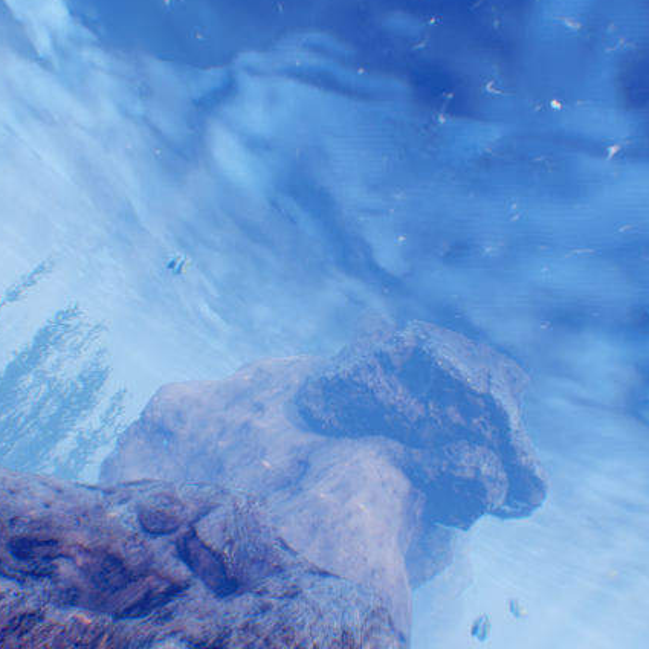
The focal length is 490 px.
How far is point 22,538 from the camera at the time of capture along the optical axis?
5.11m

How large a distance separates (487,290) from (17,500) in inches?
420

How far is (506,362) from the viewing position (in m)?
14.4

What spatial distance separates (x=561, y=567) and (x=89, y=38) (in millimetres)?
39025

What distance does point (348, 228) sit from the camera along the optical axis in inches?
531

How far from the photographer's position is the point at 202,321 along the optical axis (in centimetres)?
3111

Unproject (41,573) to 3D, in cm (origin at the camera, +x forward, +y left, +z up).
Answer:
(469, 266, -235)

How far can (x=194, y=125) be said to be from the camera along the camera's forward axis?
13.5m

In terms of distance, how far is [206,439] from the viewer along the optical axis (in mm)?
15021

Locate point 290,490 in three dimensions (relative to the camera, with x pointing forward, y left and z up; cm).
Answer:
(1244, 84, -421)

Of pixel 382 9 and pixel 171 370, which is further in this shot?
pixel 171 370

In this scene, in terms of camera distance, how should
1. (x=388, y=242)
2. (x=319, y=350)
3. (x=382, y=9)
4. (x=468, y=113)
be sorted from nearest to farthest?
(x=382, y=9) → (x=468, y=113) → (x=388, y=242) → (x=319, y=350)

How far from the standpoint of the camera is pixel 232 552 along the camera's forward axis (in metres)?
6.87

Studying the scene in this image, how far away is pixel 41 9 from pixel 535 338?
15.7 m

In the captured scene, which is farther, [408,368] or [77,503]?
[408,368]

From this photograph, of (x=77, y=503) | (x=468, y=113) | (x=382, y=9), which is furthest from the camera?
(x=468, y=113)

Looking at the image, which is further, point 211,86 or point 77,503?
point 211,86

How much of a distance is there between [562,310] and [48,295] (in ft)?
219

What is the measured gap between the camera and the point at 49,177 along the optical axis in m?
24.0

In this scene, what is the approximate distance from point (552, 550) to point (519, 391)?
22.5 m

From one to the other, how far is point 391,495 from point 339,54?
9.97 metres

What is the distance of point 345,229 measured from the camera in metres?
13.6

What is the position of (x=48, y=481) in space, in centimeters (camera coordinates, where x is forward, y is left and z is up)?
(595, 331, -188)
